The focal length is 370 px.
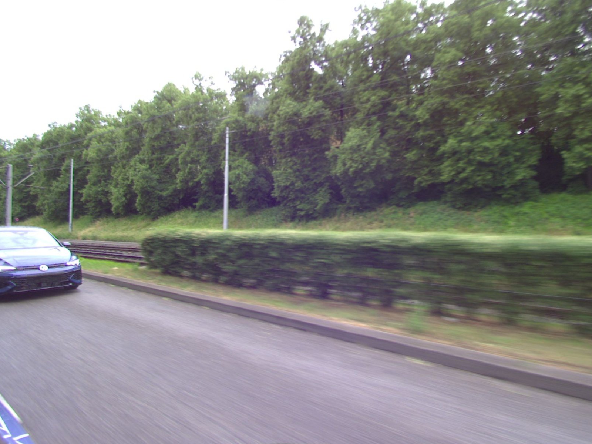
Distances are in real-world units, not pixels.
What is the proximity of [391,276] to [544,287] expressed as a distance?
6.64 ft

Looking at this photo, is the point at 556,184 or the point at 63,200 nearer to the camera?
the point at 556,184

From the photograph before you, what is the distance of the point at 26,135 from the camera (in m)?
69.0

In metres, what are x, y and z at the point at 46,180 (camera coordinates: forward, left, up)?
(59.79, 41.35, 6.75)

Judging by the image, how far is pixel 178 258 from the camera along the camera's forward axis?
987 centimetres

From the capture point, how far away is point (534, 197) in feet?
79.2

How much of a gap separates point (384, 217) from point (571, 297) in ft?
77.3

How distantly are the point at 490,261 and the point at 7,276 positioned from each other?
30.8 feet

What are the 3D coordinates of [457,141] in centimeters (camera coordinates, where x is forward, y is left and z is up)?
(2515, -1085, 524)

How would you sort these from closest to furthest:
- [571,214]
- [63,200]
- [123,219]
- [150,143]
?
[571,214]
[150,143]
[123,219]
[63,200]

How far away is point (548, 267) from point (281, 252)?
441 cm

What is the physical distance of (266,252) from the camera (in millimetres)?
7651

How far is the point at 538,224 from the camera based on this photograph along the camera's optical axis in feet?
72.2

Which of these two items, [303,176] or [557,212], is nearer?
[557,212]

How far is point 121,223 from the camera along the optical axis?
150 feet

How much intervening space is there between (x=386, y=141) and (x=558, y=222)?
12.2 metres

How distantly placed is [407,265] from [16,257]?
8258 millimetres

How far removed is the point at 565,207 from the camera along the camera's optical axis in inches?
888

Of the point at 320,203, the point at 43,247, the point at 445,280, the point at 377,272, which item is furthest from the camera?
the point at 320,203

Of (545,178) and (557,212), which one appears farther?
(545,178)

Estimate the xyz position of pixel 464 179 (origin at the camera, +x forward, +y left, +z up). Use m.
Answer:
(25.78, -11.57, 2.82)

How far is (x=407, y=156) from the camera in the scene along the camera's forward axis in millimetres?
28640

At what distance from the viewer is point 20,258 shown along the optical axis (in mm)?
8084
